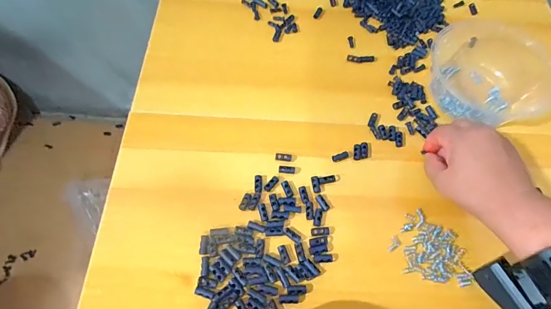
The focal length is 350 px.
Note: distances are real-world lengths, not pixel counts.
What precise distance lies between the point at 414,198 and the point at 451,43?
0.26 m

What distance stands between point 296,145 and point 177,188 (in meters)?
0.14

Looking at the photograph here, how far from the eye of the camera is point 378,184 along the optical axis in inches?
15.23

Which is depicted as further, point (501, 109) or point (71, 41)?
point (71, 41)

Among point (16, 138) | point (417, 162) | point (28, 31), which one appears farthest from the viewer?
point (16, 138)

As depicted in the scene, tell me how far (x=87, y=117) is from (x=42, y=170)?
0.19m

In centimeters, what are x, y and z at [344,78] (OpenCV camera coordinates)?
(9.0, -9.9, 45.0)

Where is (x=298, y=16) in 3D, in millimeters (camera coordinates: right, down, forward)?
(32, -196, 494)

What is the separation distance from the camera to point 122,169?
1.234 feet

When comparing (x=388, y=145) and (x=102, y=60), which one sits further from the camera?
(x=102, y=60)

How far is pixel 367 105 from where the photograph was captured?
17.07 inches

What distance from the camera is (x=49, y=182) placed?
3.031 ft

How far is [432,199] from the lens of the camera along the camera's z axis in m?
0.38

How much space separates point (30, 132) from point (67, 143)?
8.8 cm

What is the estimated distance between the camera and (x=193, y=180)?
388 mm

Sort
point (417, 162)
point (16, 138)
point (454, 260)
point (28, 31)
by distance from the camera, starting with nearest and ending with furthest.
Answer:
1. point (454, 260)
2. point (417, 162)
3. point (28, 31)
4. point (16, 138)

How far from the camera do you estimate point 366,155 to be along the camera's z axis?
1.316 feet

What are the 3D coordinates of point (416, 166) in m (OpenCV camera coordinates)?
(0.160, 0.014, 0.397)

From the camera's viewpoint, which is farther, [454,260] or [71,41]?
[71,41]

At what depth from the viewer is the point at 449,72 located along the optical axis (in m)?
0.45

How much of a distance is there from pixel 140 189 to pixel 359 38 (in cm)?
34.7

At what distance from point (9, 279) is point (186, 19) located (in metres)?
0.79

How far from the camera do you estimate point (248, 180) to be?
1.250ft
